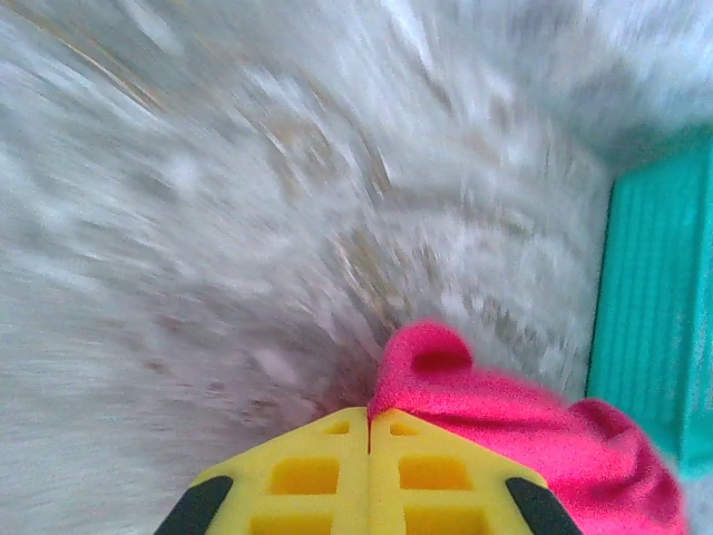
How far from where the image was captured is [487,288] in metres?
0.37

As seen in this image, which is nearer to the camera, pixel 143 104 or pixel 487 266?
pixel 143 104

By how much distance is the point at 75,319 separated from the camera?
7.15 inches

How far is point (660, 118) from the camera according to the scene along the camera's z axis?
0.46 m

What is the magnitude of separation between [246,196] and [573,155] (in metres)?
0.37

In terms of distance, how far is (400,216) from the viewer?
11.82 inches

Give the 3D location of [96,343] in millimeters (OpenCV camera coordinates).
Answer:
(-115, 33, 187)

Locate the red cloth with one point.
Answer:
(524, 428)

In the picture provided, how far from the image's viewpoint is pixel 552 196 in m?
0.43

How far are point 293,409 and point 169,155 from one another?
151mm

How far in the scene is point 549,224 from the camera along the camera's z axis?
17.00 inches

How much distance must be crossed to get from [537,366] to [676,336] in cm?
13.8

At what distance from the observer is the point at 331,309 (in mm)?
266

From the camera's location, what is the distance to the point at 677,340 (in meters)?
0.42

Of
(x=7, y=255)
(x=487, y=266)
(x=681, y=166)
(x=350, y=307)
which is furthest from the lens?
(x=681, y=166)

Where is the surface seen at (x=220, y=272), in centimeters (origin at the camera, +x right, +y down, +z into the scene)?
(-7.2, 0.2, 22.1)

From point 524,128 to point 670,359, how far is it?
0.874 ft

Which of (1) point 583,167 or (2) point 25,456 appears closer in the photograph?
(2) point 25,456
